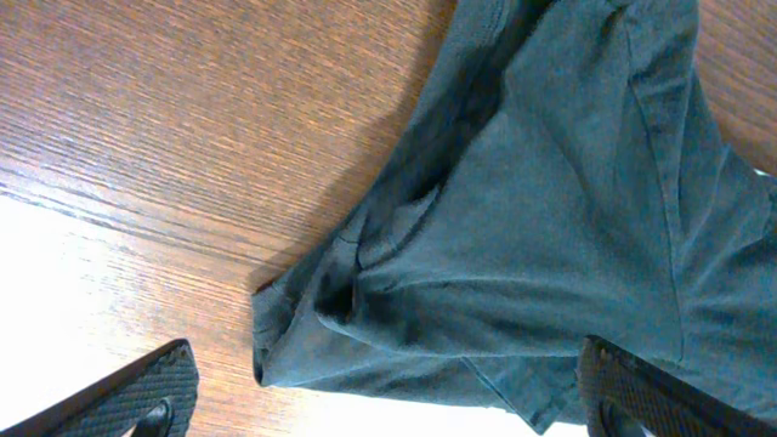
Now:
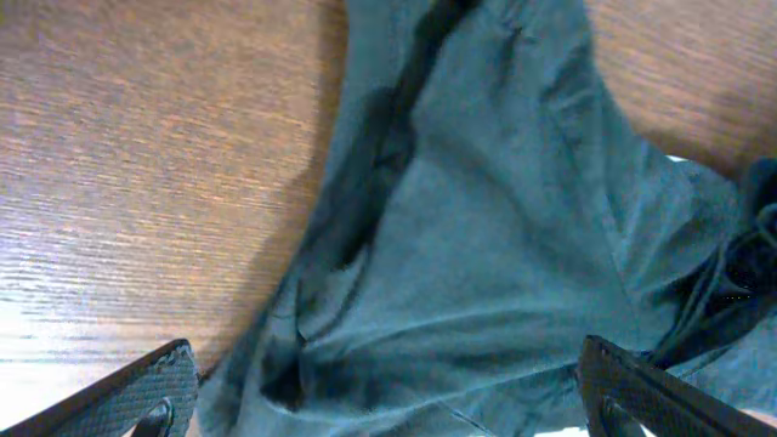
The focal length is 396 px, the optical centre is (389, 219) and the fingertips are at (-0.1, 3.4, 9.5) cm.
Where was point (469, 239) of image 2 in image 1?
[532, 204]
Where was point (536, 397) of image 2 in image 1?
[562, 382]
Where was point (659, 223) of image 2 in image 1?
[728, 234]
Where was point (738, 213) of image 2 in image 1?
out of view
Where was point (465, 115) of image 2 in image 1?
[552, 84]
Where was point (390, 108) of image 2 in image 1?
[482, 66]
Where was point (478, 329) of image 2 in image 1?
[521, 297]
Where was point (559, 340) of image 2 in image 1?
[597, 329]
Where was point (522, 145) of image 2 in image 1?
[601, 124]
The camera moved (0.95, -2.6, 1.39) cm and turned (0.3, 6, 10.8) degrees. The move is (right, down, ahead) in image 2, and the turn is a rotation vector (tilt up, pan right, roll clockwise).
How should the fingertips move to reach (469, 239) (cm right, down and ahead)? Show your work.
Match in image 1: (532, 204)
Lens distortion: small
Without the rotation = (532, 204) rotated by (-0.3, -6, -10.8) degrees = (482, 185)
Shift in y = 185 − 239 = -54 px
Pixels from centre = 185 − 219 = -34 px
Depth = (focal length × move down − pixels from centre × move ahead) / shift = (396 × (-2.6) − (-34) × 1.39) / (-54) = (-1029.6 − (-47.26)) / (-54) = -982.34 / (-54) = 18.2 cm
Right of the camera = (x − centre x) × depth / focal length = (469 − 389) × 18.2 / 396 = 3.7 cm
Down from the camera = (y − centre y) × depth / focal length = (239 − 219) × 18.2 / 396 = 0.9 cm
Offset = (right, down, depth) − fingertips = (3.7, 0.9, 18.2) − (-0.1, 3.4, 9.5) = (3.8, -2.5, 8.7) cm
Would the fingertips close on that exact spot? no
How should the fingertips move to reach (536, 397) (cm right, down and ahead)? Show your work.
Match in image 1: (562, 382)
Lens distortion: small
Without the rotation = (562, 382) rotated by (-0.3, -6, -10.8) degrees = (541, 347)
Shift in y = 347 − 397 = -50 px
Pixels from centre = 347 − 219 = 128 px
Depth = (focal length × move down − pixels from centre × move ahead) / shift = (396 × (-2.6) − 128 × 1.39) / (-50) = (-1029.6 − 177.92) / (-50) = -1207.52 / (-50) = 24.2 cm
Right of the camera = (x − centre x) × depth / focal length = (536 − 389) × 24.2 / 396 = 9.0 cm
Down from the camera = (y − centre y) × depth / focal length = (397 − 219) × 24.2 / 396 = 10.9 cm
Offset = (right, down, depth) − fingertips = (9.0, 10.9, 24.2) − (-0.1, 3.4, 9.5) = (9.1, 7.5, 14.7) cm
Would the fingertips close on that exact spot? no
